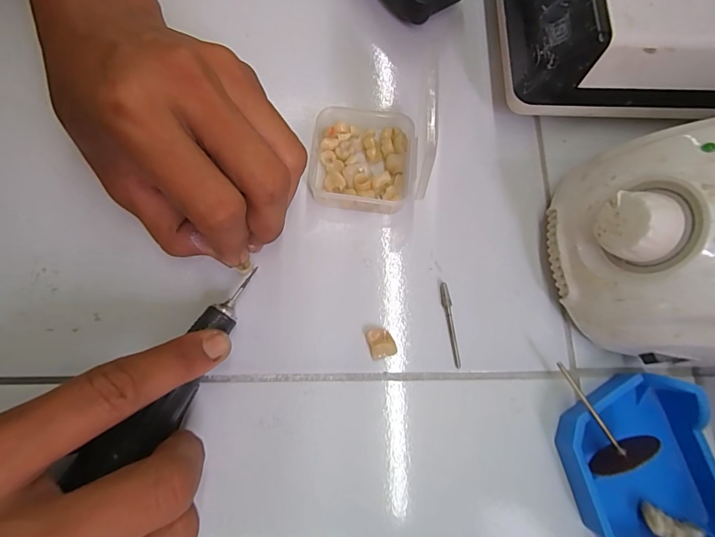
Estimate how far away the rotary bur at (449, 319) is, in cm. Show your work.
Edge pixels: (442, 280), (459, 368)
True size ≈ 4.7 cm
Size in pixels = √((459 − 442)² + (368 − 280)²) = 90 px
Focal length ≈ 380 px
Depth = focal length × true size ÷ size in pixels = 380 × 4.7 ÷ 90 = 19.8 cm
